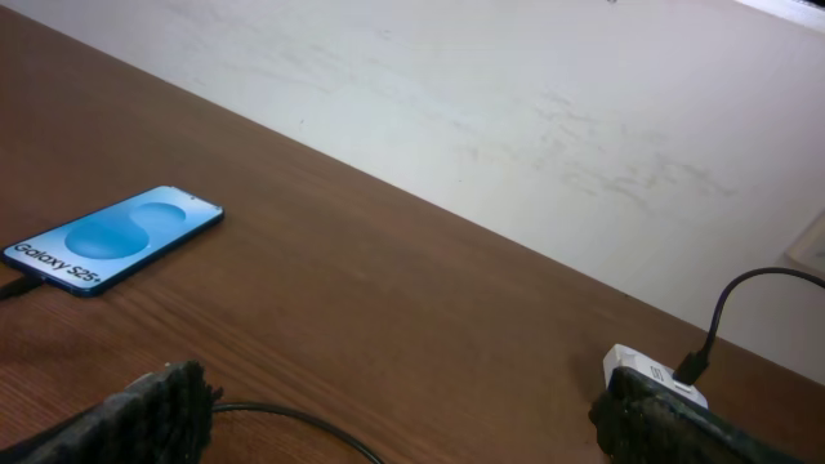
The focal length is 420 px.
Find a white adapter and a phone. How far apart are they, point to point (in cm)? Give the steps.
White adapter: pixel (623, 356), depth ~ 38.7 cm
Phone: pixel (84, 255), depth ~ 31.2 cm
Difference in the image plane ~ 45.5 cm
Depth difference = 38.7 - 31.2 = 7.5 cm
Straight-line distance = sqrt(difference in the image plane**2 + depth difference**2) = sqrt(45.5**2 + 7.5**2) = 46.1 cm
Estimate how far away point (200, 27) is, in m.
0.647
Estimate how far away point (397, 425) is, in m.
0.290
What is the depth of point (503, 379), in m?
0.368
